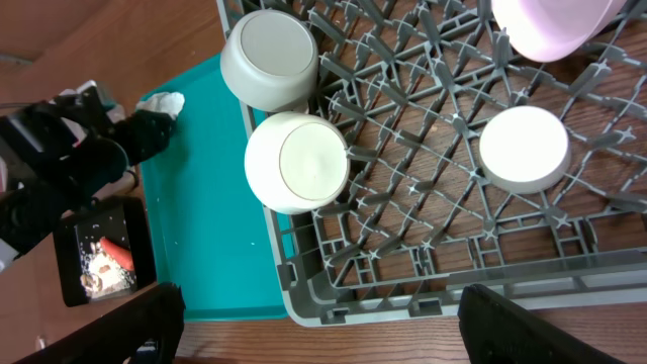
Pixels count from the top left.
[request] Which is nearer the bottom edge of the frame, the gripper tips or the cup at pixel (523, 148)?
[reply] The gripper tips are nearer the bottom of the frame than the cup at pixel (523, 148).
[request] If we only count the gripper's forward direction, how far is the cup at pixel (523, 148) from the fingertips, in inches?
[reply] 6.3 in or so.
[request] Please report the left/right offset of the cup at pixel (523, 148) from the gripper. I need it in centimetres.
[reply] Close to 14.9 cm right.
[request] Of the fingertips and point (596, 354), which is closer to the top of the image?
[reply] The fingertips are nearer the top of the image than point (596, 354).
